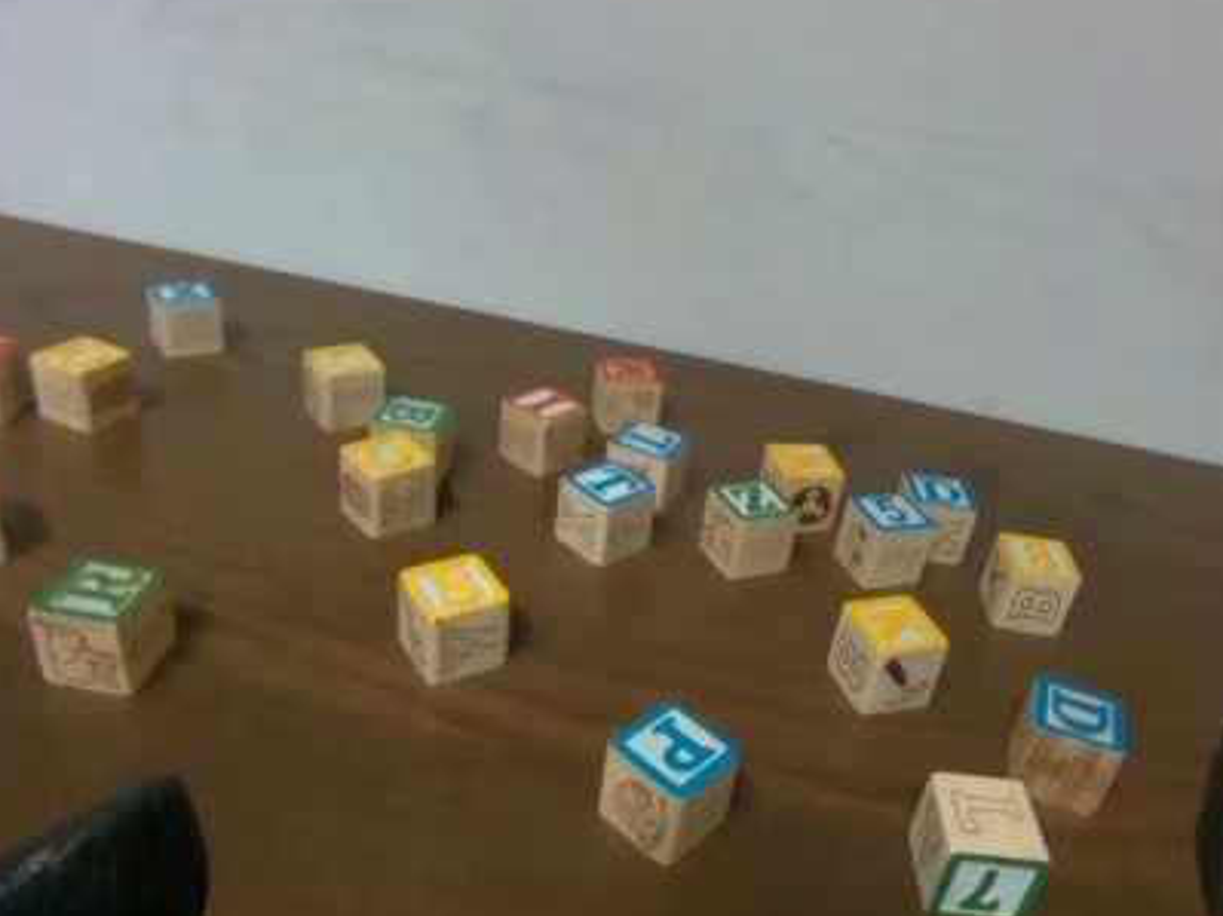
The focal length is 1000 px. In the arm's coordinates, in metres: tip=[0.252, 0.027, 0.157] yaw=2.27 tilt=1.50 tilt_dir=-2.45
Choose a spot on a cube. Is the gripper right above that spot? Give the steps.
Cube: pixel (102, 614)
Spot straight below the gripper: below the picture
Offset right in the picture: about -0.171 m
Offset up in the picture: about 0.183 m
Picture right, in the arm's axes = (cos(yaw), sin(yaw)) = (cos(2.27), sin(2.27)) = (-0.644, 0.765)
Picture up, in the arm's axes = (-sin(yaw), cos(yaw)) = (-0.765, -0.644)
Move = offset right * picture right + offset up * picture up = -0.171 * (-0.644, 0.765) + 0.183 * (-0.765, -0.644) = (-0.030, -0.249) m
New position = tip + move = (0.252, 0.027) + (-0.030, -0.249) = (0.222, -0.222) m
Distance to move = sqrt((-0.030)^2 + (-0.249)^2) = 0.251 m
Lined up (within 0.02 m)? 0.251 >= 0.02, so no
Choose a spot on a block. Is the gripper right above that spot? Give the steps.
Block: pixel (675, 755)
Spot straight below the gripper: below the picture
Offset right in the picture: about 0.010 m
Offset up in the picture: about 0.158 m
Picture right, in the arm's axes = (cos(yaw), sin(yaw)) = (cos(2.27), sin(2.27)) = (-0.644, 0.765)
Picture up, in the arm's axes = (-sin(yaw), cos(yaw)) = (-0.765, -0.644)
Move = offset right * picture right + offset up * picture up = 0.010 * (-0.644, 0.765) + 0.158 * (-0.765, -0.644) = (-0.127, -0.094) m
New position = tip + move = (0.252, 0.027) + (-0.127, -0.094) = (0.125, -0.067) m
Distance to move = sqrt((-0.127)^2 + (-0.094)^2) = 0.158 m
Lined up (within 0.02 m)? 0.158 >= 0.02, so no
